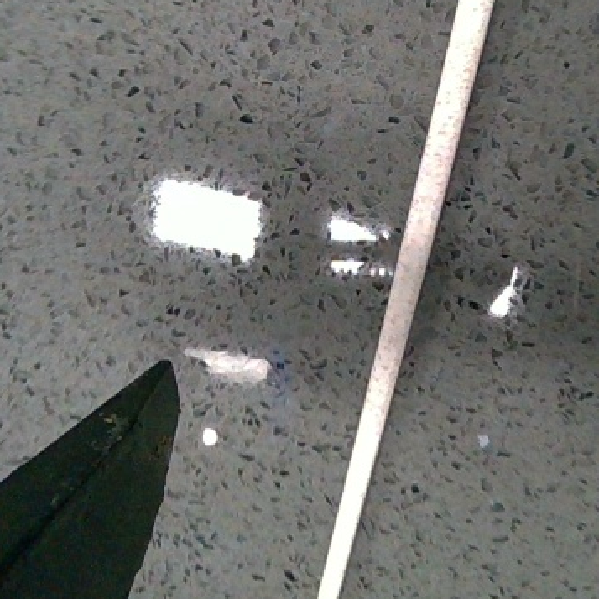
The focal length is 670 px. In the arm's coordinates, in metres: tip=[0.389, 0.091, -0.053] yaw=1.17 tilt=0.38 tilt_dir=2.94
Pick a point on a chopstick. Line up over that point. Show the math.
Chopstick: at (432, 187)
Where the gripper would land: (438, 297)
Error right in the image ≈ -0.002 m
Error up in the image ≈ 0.025 m
Image right, in the arm's axes = (cos(yaw), sin(yaw)) = (cos(1.17), sin(1.17)) = (0.390, 0.921)
Image up, in the arm's axes = (-sin(yaw), cos(yaw)) = (-0.921, 0.390)
Move = error right · image right + error up · image up = -0.002 · (0.390, 0.921) + 0.025 · (-0.921, 0.390) = (-0.024, 0.008) m
Goal = tip + move = (0.389, 0.091) + (-0.024, 0.008) = (0.365, 0.099) m
Distance to move = √((-0.024)² + 0.008²) = 0.025 m
Lined up to begin with (within 0.02 m)? 0.025 ≥ 0.02, so no
